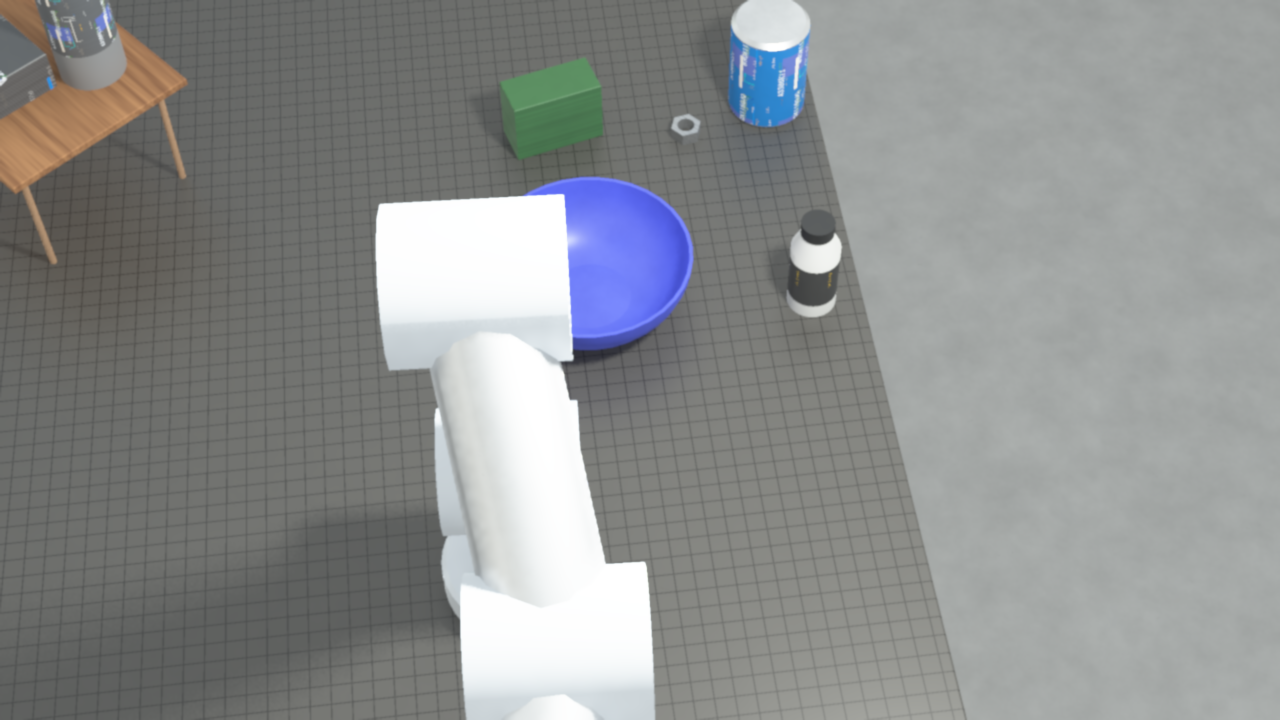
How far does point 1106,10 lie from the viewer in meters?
2.88

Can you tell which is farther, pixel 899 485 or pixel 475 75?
pixel 475 75

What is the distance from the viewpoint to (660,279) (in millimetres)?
1748

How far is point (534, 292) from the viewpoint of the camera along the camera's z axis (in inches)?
42.13

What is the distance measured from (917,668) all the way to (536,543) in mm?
546

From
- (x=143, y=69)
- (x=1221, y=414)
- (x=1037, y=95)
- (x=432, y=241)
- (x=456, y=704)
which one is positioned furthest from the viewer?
(x=1037, y=95)

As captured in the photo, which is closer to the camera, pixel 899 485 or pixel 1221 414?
pixel 899 485

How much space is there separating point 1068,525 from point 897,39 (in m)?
0.85

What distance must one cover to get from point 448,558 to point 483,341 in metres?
0.51

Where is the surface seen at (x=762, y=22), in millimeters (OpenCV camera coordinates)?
(115, -316, 1812)

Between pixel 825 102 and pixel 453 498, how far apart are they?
1.50 m

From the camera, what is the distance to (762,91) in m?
1.84

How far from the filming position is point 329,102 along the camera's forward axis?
1.91 meters

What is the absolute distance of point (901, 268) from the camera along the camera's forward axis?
2.58 meters

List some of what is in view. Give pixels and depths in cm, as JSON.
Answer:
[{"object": "bottle", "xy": [814, 265], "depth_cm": 168.2}, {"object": "nut", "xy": [687, 124], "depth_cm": 187.7}]

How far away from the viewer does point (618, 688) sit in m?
1.07

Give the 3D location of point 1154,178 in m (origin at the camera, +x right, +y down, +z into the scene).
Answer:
(0.711, -0.251, 2.675)

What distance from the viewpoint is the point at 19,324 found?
174.3 cm
